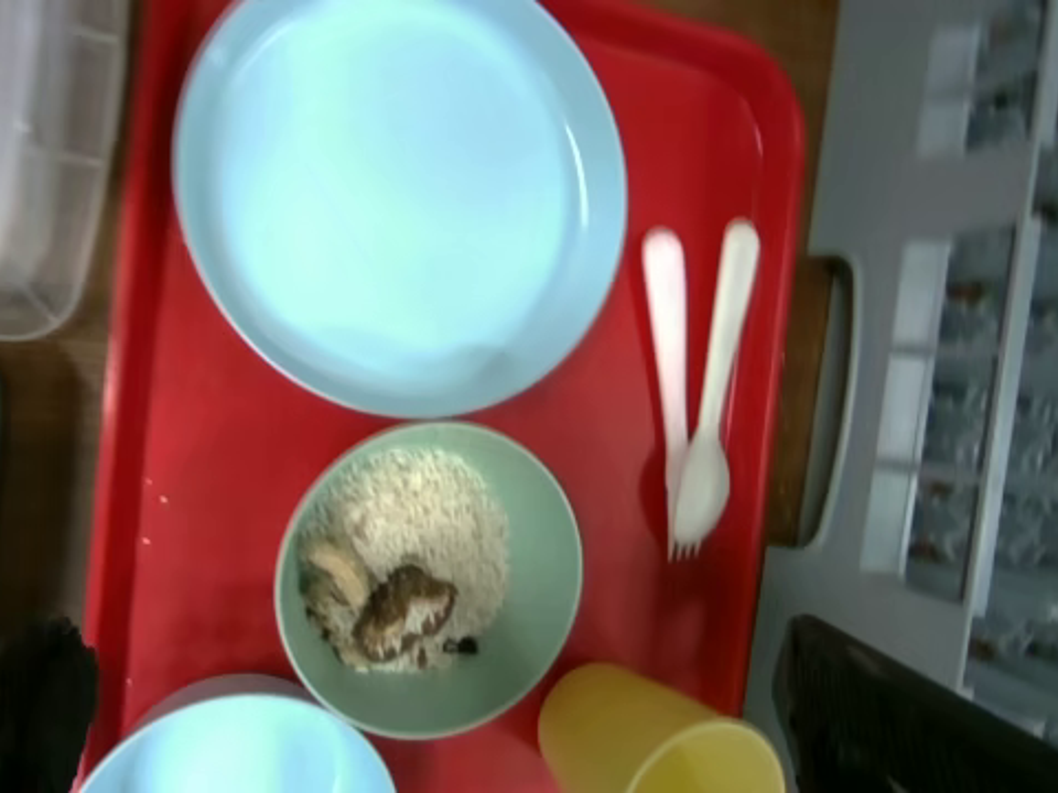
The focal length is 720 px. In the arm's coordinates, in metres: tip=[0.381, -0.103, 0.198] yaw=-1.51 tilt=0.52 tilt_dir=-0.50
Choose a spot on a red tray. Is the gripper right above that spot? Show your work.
Red tray: pixel (221, 439)
Where the gripper would land: (286, 468)
Gap right in the image ≈ -0.025 m
Gap up in the image ≈ 0.013 m
Image right, in the arm's axes = (cos(yaw), sin(yaw)) = (cos(-1.51), sin(-1.51)) = (0.061, -0.998)
Image up, in the arm's axes = (-sin(yaw), cos(yaw)) = (0.998, 0.061)
Move = gap right × image right + gap up × image up = -0.025 × (0.061, -0.998) + 0.013 × (0.998, 0.061) = (0.011, 0.026) m
Goal = tip + move = (0.381, -0.103) + (0.011, 0.026) = (0.392, -0.077) m
Length of the move = √(0.011² + 0.026²) = 0.028 m
Lined up (within 0.02 m)? 0.028 ≥ 0.02, so no
